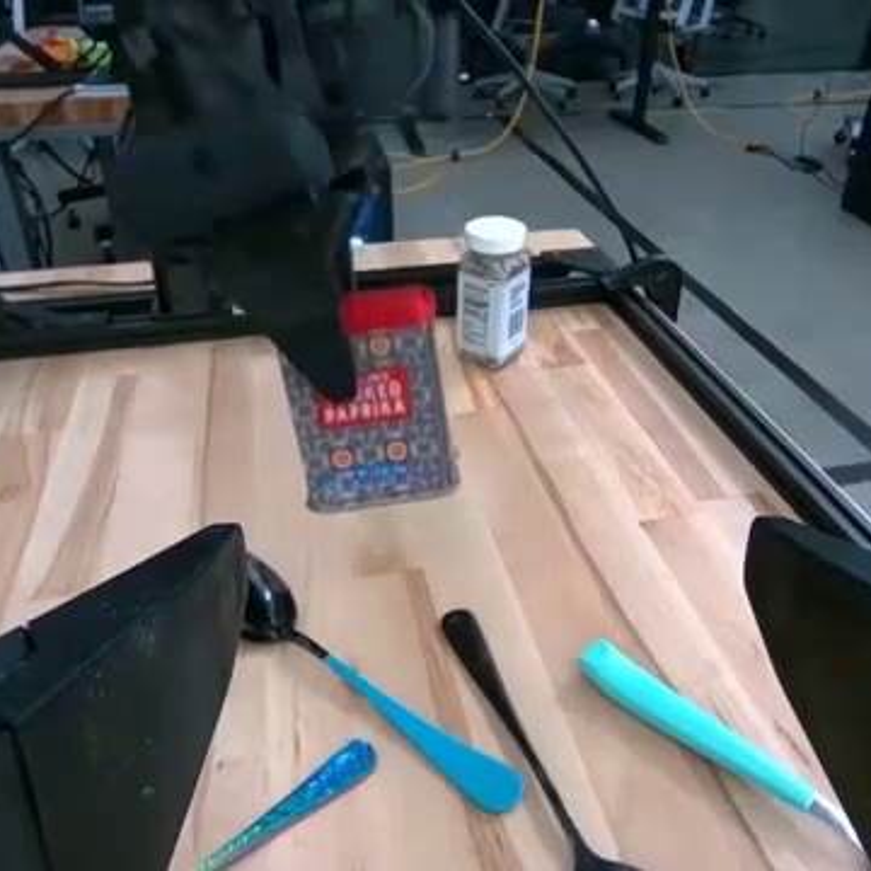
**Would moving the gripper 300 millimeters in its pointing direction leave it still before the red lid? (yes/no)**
no

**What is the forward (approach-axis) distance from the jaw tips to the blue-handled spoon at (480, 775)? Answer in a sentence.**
It's 162 millimeters.

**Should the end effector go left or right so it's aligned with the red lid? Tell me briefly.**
Going by the photo, left.

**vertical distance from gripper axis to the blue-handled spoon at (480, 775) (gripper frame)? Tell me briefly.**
Around 195 millimeters down, I think.

